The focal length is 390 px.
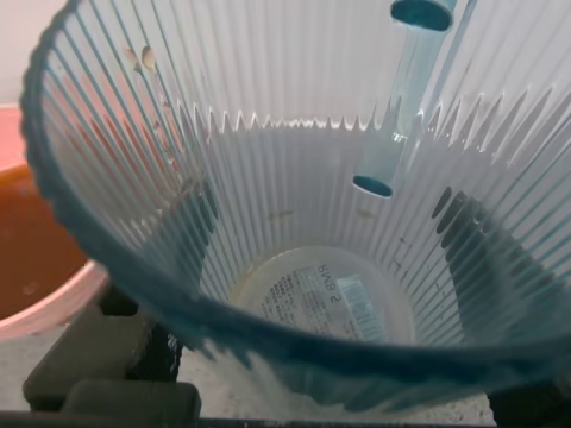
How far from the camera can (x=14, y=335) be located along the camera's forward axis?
187 mm

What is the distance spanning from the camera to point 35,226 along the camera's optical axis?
24.4cm

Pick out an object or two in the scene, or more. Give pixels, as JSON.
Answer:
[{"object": "ribbed cup", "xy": [306, 155]}]

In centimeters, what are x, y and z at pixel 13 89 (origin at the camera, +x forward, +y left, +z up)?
(28.3, 19.9, 9.1)

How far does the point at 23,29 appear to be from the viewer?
256 millimetres

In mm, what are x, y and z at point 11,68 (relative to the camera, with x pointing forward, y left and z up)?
(275, 194, 103)

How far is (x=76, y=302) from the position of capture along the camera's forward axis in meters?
0.20

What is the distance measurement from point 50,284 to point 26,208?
0.06 meters

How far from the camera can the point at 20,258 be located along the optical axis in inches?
9.26

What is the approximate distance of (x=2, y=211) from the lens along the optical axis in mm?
244

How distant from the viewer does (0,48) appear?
0.26 metres

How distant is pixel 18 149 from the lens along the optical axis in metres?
0.24
